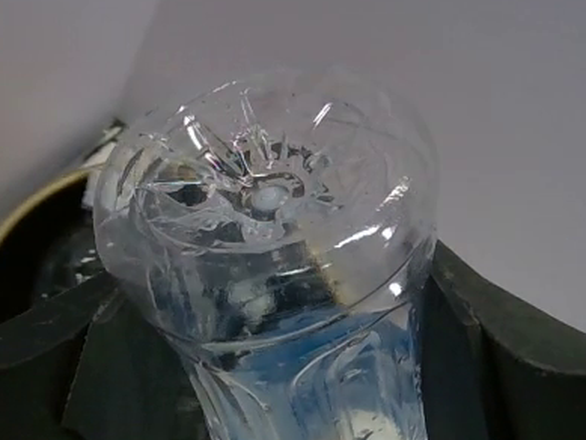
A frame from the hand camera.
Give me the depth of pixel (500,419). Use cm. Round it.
Roughly 7 cm from the viewpoint.
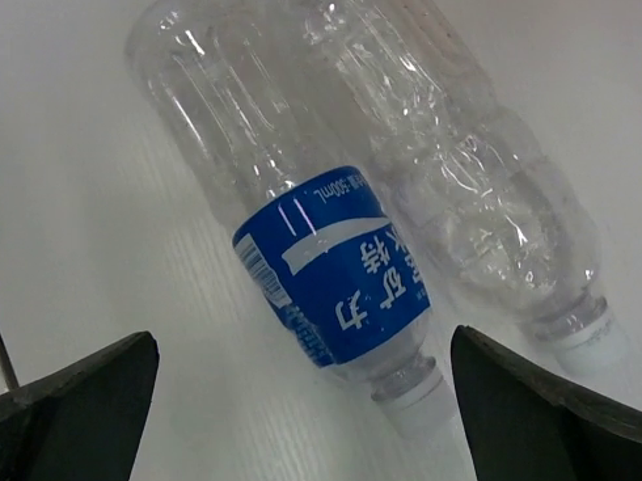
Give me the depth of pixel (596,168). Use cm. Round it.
Roughly 24 cm from the viewpoint.
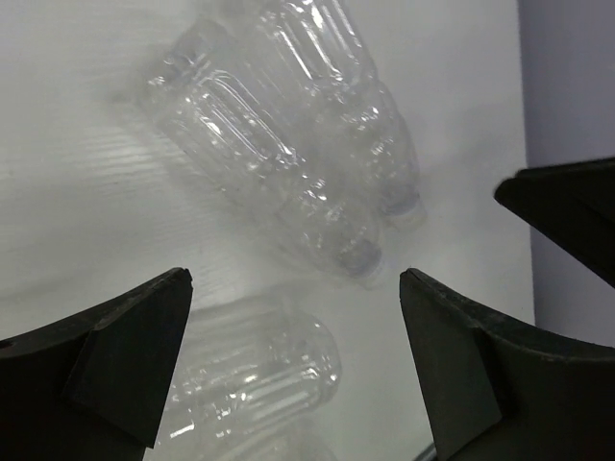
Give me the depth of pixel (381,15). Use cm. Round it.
Roughly 32 cm from the viewpoint.
